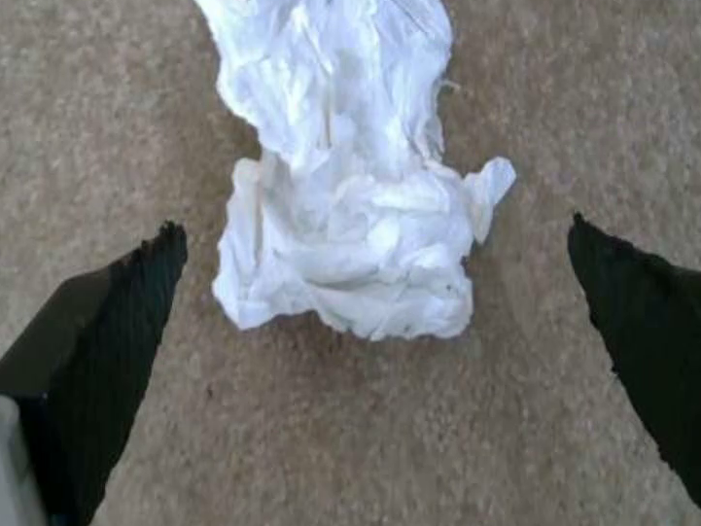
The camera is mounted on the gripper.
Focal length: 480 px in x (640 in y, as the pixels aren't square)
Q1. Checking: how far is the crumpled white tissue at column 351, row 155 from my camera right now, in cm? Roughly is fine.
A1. 15

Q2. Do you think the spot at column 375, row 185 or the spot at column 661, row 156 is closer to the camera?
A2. spot at column 375, row 185

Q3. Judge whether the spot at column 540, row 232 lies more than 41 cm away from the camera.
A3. no

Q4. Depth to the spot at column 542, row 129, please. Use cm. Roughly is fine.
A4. 18

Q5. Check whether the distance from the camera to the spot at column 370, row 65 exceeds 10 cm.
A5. yes

